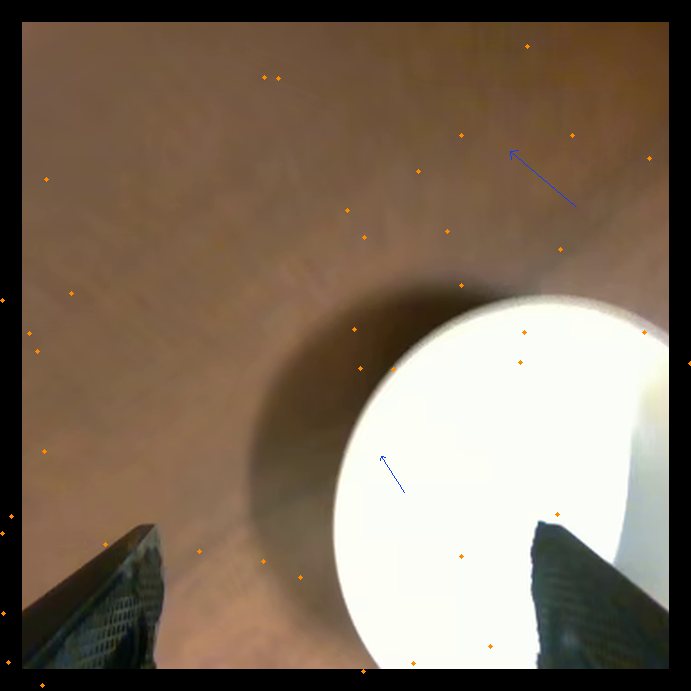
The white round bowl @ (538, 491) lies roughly 24.8 cm from the fingertips.
